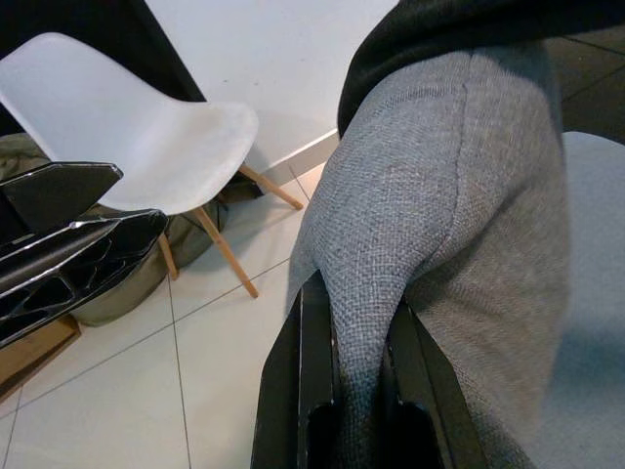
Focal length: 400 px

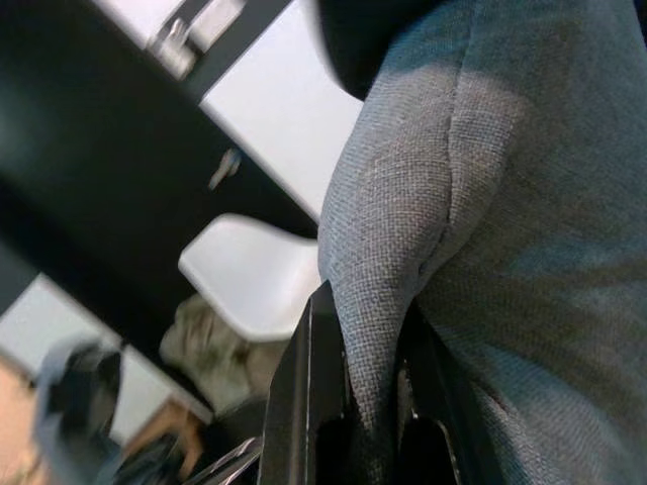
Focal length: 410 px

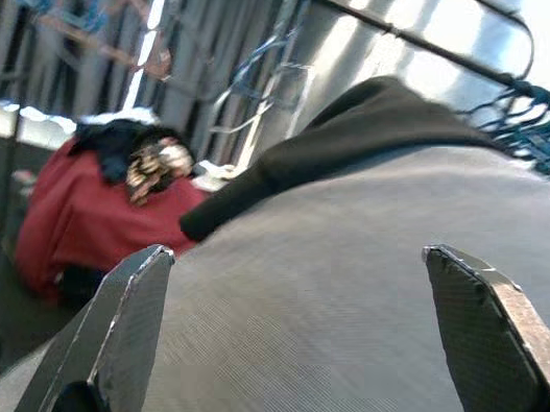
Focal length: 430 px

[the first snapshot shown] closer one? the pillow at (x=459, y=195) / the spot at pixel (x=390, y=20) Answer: pillow at (x=459, y=195)
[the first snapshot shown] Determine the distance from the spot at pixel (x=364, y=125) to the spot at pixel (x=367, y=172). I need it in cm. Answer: 3.6
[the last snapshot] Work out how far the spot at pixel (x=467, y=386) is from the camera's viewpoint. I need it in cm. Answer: 8.7
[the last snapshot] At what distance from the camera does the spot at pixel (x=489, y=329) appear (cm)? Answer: 8.0
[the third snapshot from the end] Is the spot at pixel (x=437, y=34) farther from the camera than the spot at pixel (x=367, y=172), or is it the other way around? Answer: spot at pixel (x=437, y=34)
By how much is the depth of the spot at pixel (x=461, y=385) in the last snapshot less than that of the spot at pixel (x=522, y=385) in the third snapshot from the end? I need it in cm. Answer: 3.6
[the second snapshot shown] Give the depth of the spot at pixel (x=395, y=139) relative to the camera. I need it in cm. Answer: 8.8
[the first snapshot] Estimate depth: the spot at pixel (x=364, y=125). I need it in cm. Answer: 12.9
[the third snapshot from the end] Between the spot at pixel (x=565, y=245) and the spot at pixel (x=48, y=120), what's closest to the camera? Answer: spot at pixel (x=565, y=245)
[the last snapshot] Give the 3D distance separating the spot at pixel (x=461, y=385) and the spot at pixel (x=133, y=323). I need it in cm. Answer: 7.0
